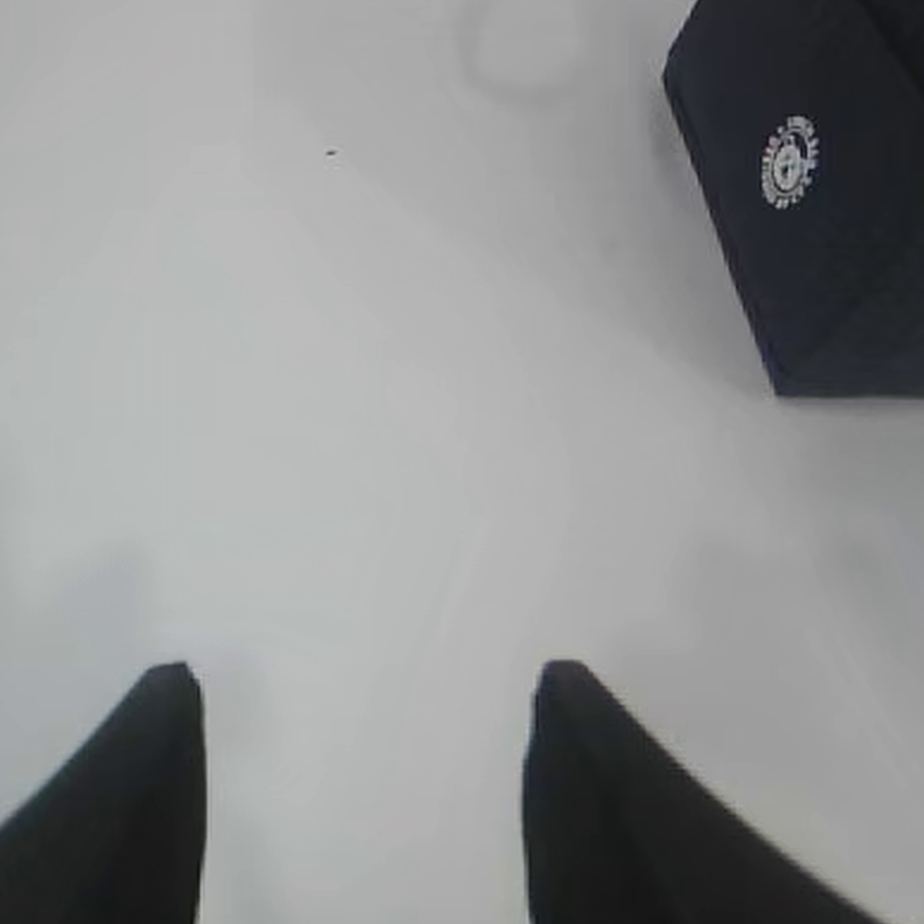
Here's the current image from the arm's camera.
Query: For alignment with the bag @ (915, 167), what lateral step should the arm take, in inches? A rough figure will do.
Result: right 6 in
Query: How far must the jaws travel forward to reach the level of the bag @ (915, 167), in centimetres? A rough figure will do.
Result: 25 cm
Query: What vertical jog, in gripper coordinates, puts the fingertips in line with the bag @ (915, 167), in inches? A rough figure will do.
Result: up 1 in
